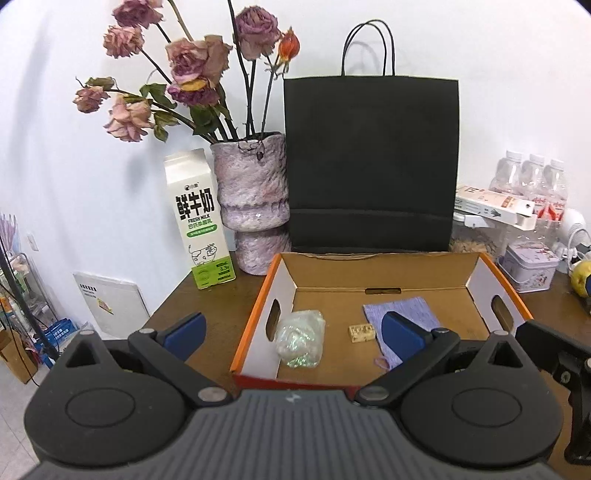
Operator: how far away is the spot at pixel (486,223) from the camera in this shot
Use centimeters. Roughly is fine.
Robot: 35 centimeters
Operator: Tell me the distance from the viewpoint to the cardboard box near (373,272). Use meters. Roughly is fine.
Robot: 0.41 meters
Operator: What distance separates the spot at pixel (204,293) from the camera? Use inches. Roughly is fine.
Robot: 18 inches
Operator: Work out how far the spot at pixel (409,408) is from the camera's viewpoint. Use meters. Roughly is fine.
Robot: 0.05 meters
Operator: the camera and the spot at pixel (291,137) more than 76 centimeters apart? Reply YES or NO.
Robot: NO
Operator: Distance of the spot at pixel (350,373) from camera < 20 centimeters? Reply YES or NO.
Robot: NO
